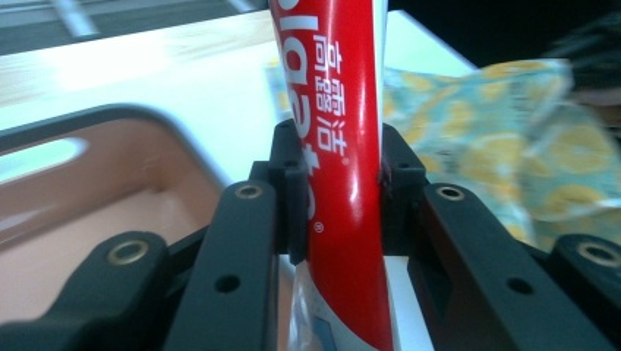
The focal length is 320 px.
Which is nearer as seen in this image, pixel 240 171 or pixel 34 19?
pixel 240 171

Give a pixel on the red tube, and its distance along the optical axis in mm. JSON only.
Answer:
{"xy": [340, 182], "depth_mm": 86}

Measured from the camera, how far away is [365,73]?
8.4 centimetres

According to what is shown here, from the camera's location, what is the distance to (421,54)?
55.2 centimetres

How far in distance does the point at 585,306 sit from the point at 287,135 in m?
0.083

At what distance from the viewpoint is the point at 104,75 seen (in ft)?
1.132

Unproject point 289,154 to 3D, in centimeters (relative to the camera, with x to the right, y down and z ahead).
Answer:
(-0.6, -0.6, 9.3)

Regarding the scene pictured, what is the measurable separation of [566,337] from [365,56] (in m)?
0.070

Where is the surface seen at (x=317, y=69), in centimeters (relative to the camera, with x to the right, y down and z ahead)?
(0.2, -2.8, 8.3)

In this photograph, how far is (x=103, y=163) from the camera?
0.722 ft

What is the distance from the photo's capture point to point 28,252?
0.702 feet

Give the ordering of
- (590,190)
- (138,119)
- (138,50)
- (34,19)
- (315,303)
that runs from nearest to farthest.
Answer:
(315,303) < (138,119) < (590,190) < (138,50) < (34,19)

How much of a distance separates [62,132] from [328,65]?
187 millimetres

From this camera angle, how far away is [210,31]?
451mm

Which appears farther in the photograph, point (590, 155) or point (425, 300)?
point (590, 155)

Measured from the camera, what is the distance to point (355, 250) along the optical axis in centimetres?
8.6

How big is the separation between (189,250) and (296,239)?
2.9 cm

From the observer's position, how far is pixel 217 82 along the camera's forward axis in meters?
0.376
